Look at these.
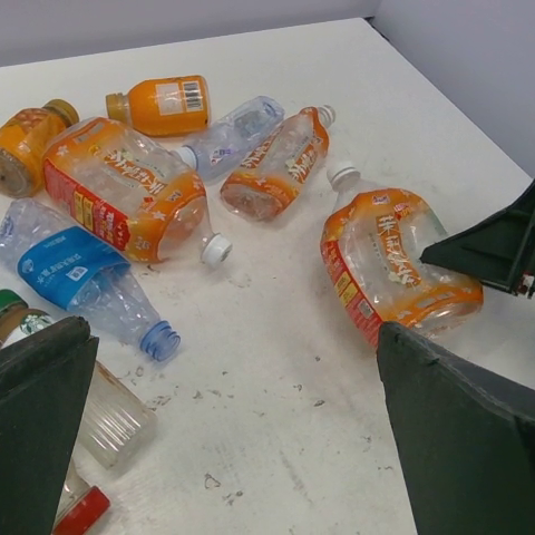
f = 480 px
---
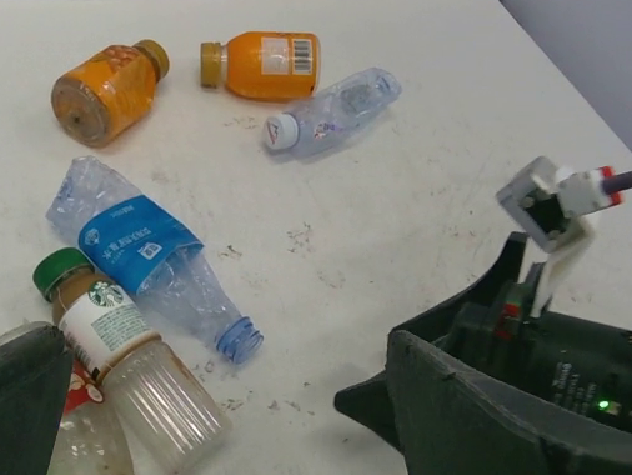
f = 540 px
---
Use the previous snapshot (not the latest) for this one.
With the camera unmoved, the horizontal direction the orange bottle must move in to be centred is right.
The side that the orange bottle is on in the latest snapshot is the left.
